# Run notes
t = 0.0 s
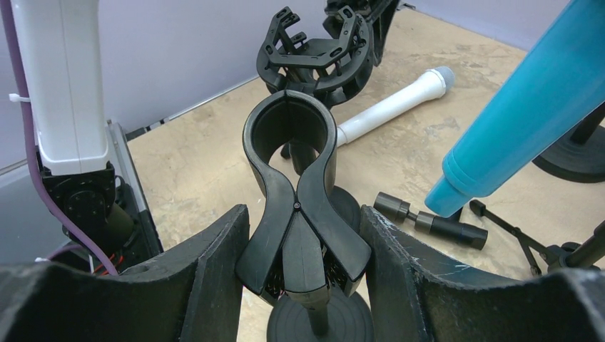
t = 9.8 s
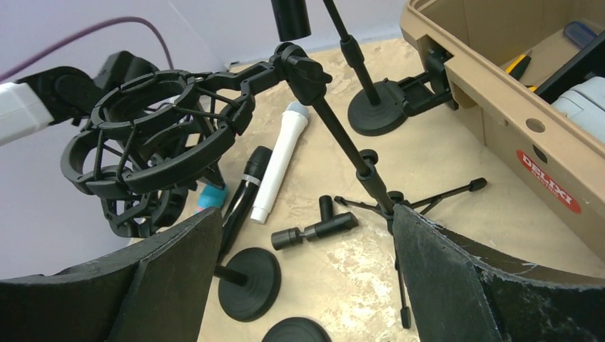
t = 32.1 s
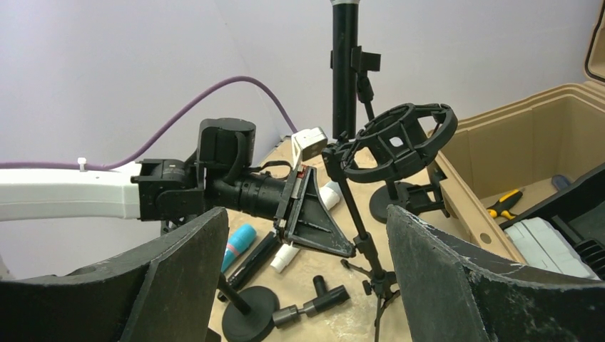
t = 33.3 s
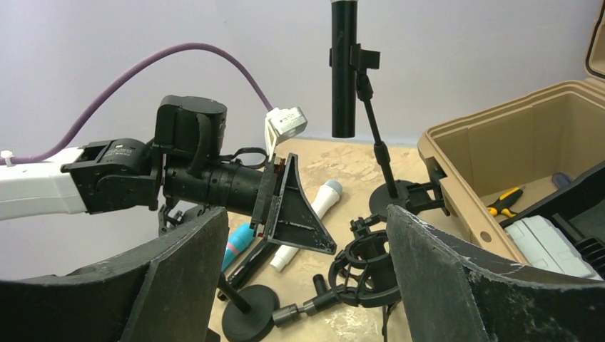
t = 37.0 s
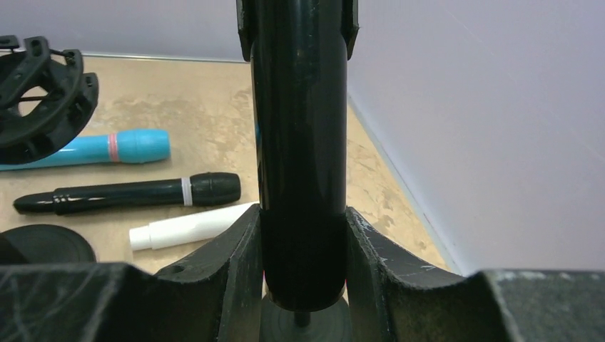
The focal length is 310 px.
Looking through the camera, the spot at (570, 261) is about 357 mm away.
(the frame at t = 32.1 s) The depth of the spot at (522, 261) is 280 mm.
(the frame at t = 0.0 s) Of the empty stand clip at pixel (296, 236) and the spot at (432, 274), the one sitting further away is the empty stand clip at pixel (296, 236).
